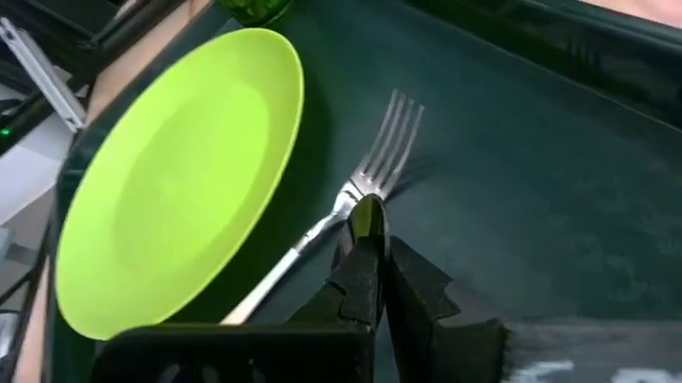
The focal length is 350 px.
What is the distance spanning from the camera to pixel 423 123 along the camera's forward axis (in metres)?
0.19

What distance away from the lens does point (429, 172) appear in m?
0.17

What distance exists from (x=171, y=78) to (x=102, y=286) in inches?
7.72

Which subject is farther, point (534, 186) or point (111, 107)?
point (111, 107)

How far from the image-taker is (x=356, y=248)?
9.5cm

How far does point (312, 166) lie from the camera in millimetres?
212

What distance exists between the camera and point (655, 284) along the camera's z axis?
11.3 centimetres

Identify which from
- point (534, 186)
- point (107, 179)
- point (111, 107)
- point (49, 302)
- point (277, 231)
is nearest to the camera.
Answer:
point (534, 186)

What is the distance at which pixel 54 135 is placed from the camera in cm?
51.3

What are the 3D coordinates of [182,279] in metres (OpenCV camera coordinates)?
(-0.102, 0.054, 0.211)

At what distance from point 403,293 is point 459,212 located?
0.291ft

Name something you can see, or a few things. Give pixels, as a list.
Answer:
- spoon (366, 215)

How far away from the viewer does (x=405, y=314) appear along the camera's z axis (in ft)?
0.24

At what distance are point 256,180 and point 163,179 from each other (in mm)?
111

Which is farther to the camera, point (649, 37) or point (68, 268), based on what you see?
point (68, 268)

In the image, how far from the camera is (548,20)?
0.16 m

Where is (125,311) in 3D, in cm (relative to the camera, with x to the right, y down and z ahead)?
(-14.0, 7.5, 21.4)

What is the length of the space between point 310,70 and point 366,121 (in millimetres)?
79
